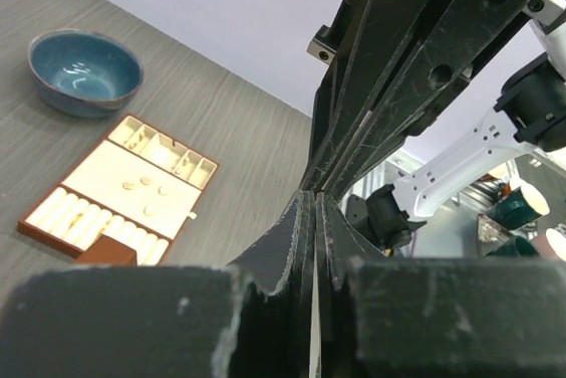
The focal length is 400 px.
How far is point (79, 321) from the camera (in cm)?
3.1
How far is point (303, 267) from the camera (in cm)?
8.0
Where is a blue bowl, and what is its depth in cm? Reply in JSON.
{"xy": [87, 76], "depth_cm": 58.7}
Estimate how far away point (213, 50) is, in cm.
82.3
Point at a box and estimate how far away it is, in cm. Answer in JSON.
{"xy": [132, 192], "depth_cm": 51.0}
